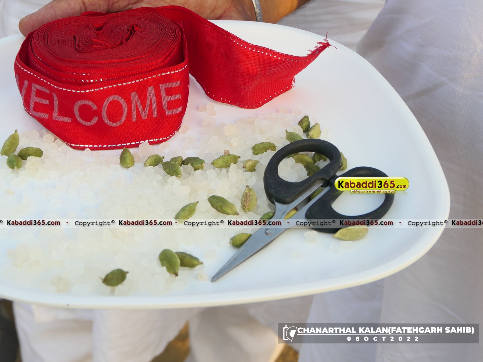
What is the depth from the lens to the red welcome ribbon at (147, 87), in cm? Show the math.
Opposite edges: (14, 73), (330, 45)
True size across the line of sight ≈ 20.0 cm
Size in the image = √((330 - 14)² + (73 - 45)²) = 317 px
Focal length ≈ 910 px
Depth = focal length · true size / size in the image = 910 · 20.0 / 317 = 57.4 cm
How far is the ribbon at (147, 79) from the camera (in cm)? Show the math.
Opposite edges: (14, 69), (330, 45)
True size across the line of sight ≈ 20.0 cm
Size in the image = √((330 - 14)² + (69 - 45)²) = 317 px
Depth = focal length · true size / size in the image = 910 · 20.0 / 317 = 57.4 cm
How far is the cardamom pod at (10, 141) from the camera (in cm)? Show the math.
Opposite edges: (16, 129), (3, 155)
True size across the line of sight ≈ 1.7 cm
Size in the image = √((16 - 3)² + (155 - 129)²) = 29 px
Depth = focal length · true size / size in the image = 910 · 1.7 / 29 = 53.3 cm
